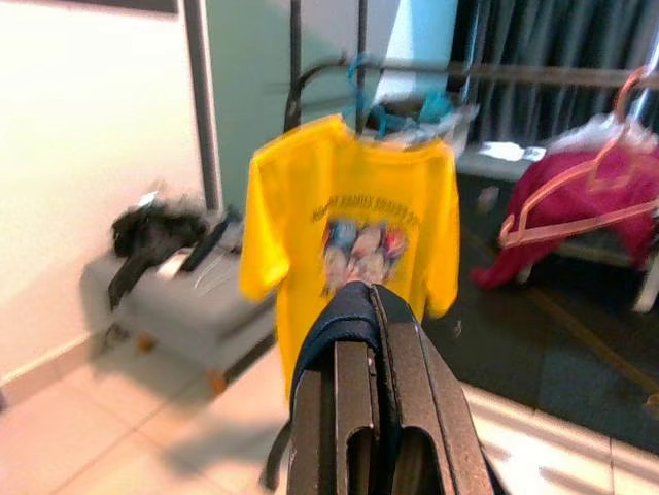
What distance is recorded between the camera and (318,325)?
86mm

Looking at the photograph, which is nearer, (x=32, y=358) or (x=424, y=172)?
(x=424, y=172)

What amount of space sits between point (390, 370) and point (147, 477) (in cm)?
109.0

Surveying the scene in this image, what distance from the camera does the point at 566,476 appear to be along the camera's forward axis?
0.94 meters

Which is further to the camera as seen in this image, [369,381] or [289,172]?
[289,172]

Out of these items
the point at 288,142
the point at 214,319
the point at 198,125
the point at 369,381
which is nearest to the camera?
the point at 369,381

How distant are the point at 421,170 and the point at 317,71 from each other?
9.31 inches

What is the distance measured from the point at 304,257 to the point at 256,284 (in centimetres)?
9.6

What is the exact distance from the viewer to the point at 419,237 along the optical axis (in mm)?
695

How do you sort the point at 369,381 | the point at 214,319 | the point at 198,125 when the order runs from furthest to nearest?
1. the point at 198,125
2. the point at 214,319
3. the point at 369,381

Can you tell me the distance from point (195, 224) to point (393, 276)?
2.323 ft

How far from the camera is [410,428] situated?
2.58 inches

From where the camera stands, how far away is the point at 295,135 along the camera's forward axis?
2.118ft

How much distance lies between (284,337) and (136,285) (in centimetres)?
50.1

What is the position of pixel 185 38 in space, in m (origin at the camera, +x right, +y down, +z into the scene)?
(-0.438, -0.618, 1.256)

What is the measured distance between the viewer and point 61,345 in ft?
3.85

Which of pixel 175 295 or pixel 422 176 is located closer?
pixel 422 176

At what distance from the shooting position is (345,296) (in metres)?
0.10

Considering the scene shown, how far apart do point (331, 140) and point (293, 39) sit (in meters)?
0.18

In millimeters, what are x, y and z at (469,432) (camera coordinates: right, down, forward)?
(22, 31, 66)

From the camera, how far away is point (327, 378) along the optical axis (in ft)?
0.24

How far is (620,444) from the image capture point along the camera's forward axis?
1.01 meters

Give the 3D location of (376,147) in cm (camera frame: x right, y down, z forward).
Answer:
(7.5, -15.1, 66.5)
